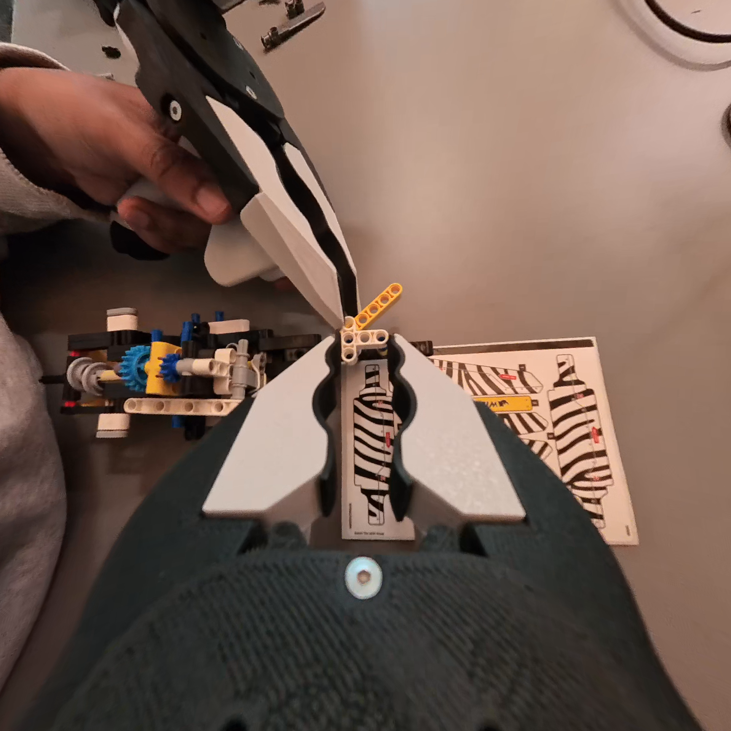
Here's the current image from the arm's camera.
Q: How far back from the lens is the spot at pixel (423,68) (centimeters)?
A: That's 23.2 cm.
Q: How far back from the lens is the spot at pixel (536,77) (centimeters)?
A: That's 21.7 cm.
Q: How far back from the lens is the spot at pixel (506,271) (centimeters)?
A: That's 18.9 cm.
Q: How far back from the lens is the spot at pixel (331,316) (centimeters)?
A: That's 15.0 cm.
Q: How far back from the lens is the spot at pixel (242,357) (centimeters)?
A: That's 15.6 cm.
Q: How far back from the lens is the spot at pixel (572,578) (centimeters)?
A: That's 5.3 cm.
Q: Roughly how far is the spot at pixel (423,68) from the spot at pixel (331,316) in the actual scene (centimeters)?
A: approx 22.5 cm
